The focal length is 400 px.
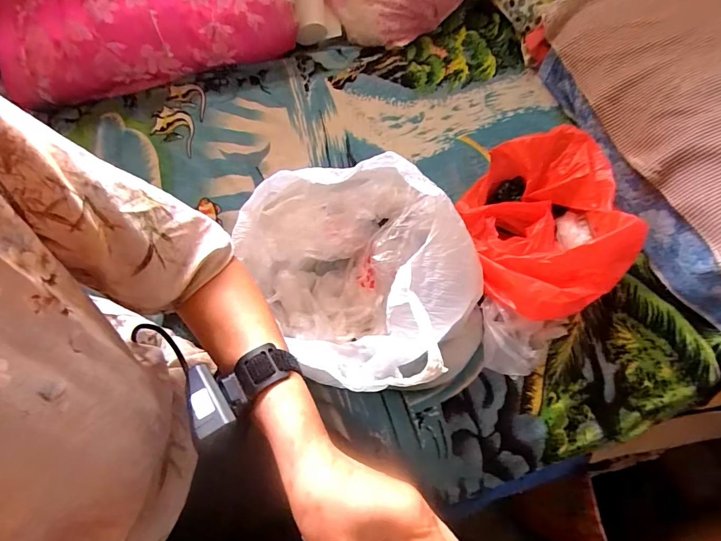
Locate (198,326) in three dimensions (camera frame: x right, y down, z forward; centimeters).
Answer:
(-14.7, 5.1, 36.1)

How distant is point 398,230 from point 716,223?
469 millimetres

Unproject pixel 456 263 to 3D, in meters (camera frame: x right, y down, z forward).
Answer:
(0.119, -0.008, 0.493)

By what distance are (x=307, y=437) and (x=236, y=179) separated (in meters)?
0.57

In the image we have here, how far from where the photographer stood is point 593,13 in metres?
0.71

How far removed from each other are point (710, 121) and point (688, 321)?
0.30m

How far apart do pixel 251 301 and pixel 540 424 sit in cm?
44.5

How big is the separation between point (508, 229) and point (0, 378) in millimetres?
627

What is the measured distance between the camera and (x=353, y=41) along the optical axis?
880mm

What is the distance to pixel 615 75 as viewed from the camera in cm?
68.6

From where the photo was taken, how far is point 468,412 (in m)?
0.56

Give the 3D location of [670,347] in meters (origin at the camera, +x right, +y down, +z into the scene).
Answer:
(0.455, 0.113, 0.583)

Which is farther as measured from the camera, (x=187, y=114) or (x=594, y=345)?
(x=187, y=114)

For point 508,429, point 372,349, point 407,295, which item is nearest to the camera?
point 407,295

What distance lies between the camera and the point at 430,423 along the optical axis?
56.4 centimetres

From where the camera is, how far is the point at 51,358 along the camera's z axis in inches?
9.63

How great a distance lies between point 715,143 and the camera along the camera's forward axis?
591mm

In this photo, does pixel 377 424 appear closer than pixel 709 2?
Yes

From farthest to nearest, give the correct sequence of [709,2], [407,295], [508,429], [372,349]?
[709,2]
[508,429]
[372,349]
[407,295]

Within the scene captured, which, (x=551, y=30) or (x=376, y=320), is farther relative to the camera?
(x=551, y=30)

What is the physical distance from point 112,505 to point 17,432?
0.379ft

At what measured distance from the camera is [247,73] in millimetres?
822

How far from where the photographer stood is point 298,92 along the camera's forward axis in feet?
2.73
